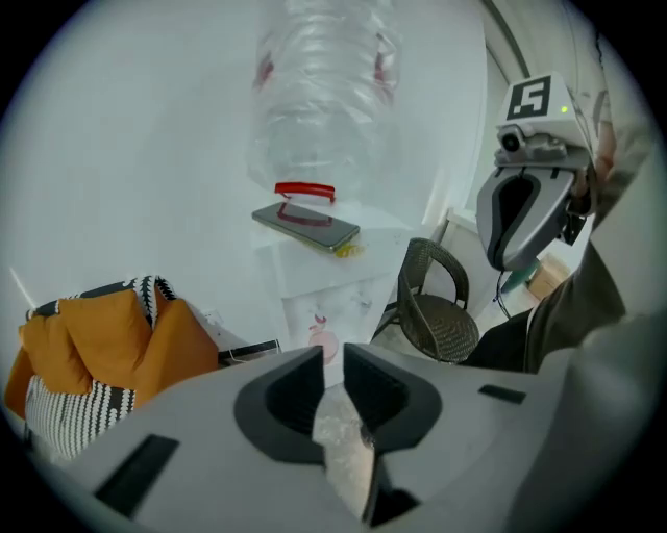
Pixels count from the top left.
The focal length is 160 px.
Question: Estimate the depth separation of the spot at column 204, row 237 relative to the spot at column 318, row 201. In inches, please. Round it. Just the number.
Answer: 6

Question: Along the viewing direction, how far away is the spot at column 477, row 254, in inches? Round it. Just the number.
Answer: 28

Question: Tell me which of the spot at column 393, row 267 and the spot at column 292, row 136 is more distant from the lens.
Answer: spot at column 393, row 267

